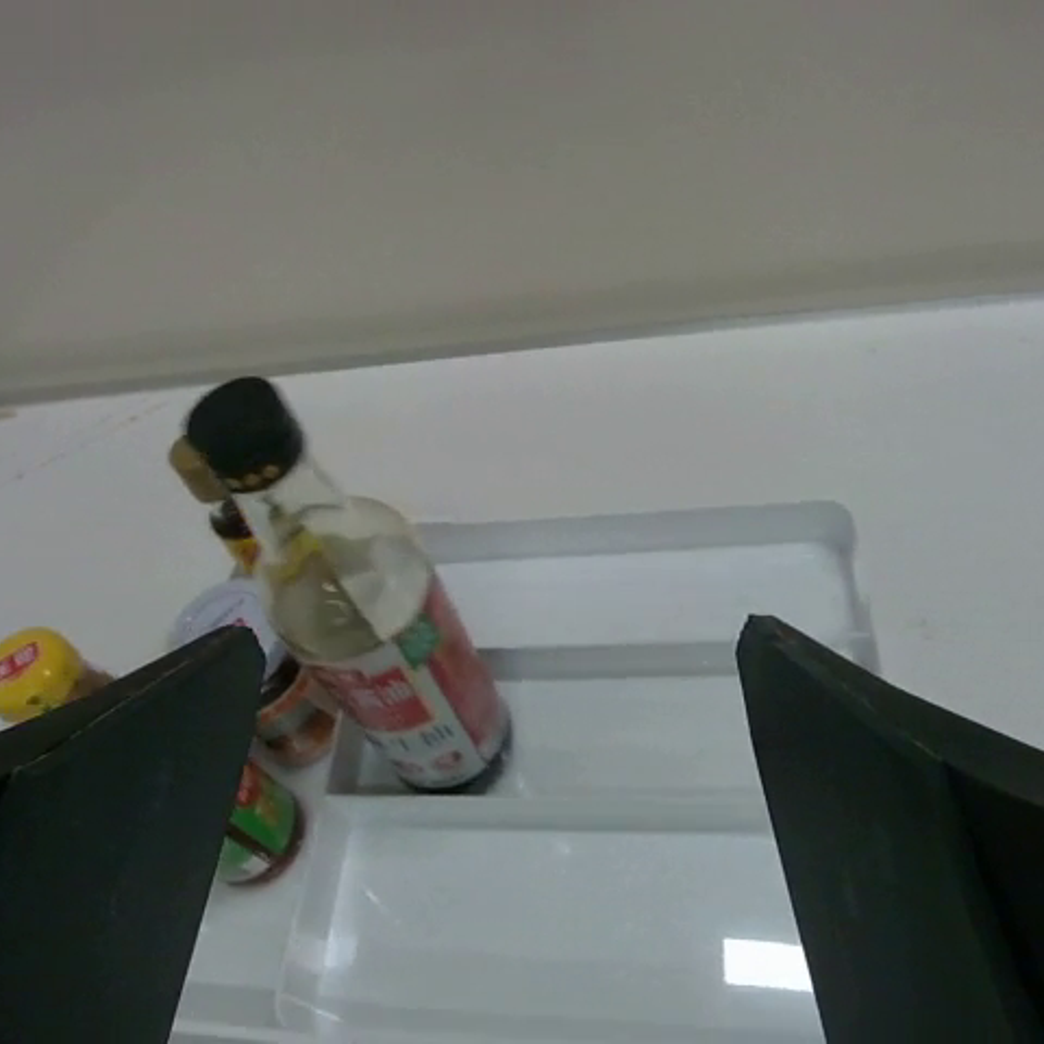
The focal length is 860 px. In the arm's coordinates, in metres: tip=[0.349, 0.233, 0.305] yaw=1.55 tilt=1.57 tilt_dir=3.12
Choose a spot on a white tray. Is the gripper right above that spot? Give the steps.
White tray: at (597, 901)
Spot straight below the gripper: (664, 990)
Offset right in the picture: about -0.027 m
Offset up in the picture: about 0.038 m
Picture right, in the arm's axes = (cos(yaw), sin(yaw)) = (cos(1.55), sin(1.55)) = (0.021, 1.000)
Picture up, in the arm's axes = (-sin(yaw), cos(yaw)) = (-1.000, 0.021)
Move = offset right * picture right + offset up * picture up = -0.027 * (0.021, 1.000) + 0.038 * (-1.000, 0.021) = (-0.039, -0.026) m
New position = tip + move = (0.349, 0.233) + (-0.039, -0.026) = (0.310, 0.207) m
Distance to move = sqrt((-0.039)^2 + (-0.026)^2) = 0.047 m
Lined up (within 0.02 m)? 0.047 >= 0.02, so no
